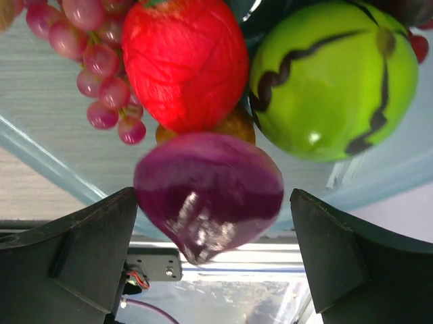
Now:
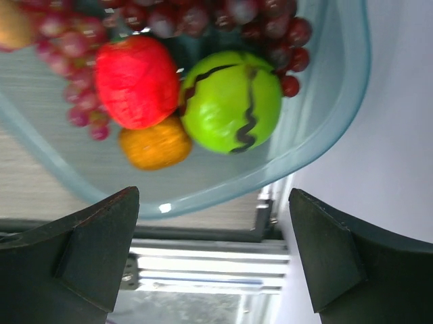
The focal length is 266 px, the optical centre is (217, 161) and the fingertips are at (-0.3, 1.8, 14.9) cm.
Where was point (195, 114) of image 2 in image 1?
[284, 113]
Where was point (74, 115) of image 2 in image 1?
[93, 113]
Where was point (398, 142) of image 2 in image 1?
out of view
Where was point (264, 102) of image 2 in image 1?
[401, 96]
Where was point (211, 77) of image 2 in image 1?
[319, 55]
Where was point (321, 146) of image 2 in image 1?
out of view
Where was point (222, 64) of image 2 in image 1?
[338, 31]
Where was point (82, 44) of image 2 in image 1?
[97, 8]
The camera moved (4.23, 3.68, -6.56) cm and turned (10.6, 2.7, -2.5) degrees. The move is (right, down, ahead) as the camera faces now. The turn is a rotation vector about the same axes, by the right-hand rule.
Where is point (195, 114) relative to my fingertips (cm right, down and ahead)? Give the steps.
In image 1: (284, 113)
Lens distortion: small
With the camera's turn undone = (284, 113) rotated by (-10.6, -2.7, 2.5) degrees = (271, 166)
Parallax in x = 271 - 195 = 76 px
Pixels from centre = 271 - 217 = 54 px
Depth = (focal length * move right - pixels from centre * move ahead) / parallax = (266 * 4.23 - 54 * (-6.56)) / 76 = (1125.18 - (-354.24)) / 76 = 1479.42 / 76 = 19.5 cm
Right of the camera = (x - centre x) * depth / focal length = (195 - 217) * 19.5 / 266 = -1.6 cm
Down from the camera = (y - centre y) * depth / focal length = (114 - 161) * 19.5 / 266 = -3.4 cm
Offset = (right, down, depth) - fingertips = (-1.6, -3.4, 19.5) - (-0.3, 1.8, 14.9) = (-1.3, -5.2, 4.6) cm
Between the fingers? no
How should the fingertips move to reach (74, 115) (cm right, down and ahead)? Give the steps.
In image 1: (93, 113)
Lens distortion: small
With the camera's turn undone = (93, 113) rotated by (-10.6, -2.7, 2.5) degrees = (81, 157)
Parallax in y = 157 - 115 = 42 px
Pixels from centre = 157 - 161 = -4 px
Depth = (focal length * move down - pixels from centre * move ahead) / parallax = (266 * 3.68 - (-4) * (-6.56)) / 42 = (978.88 - 26.24) / 42 = 952.64 / 42 = 22.7 cm
Right of the camera: about -12.4 cm
Down from the camera: about -4.0 cm
Offset = (right, down, depth) - fingertips = (-12.4, -4.0, 22.7) - (-0.3, 1.8, 14.9) = (-12.1, -5.8, 7.8) cm
Between the fingers? no
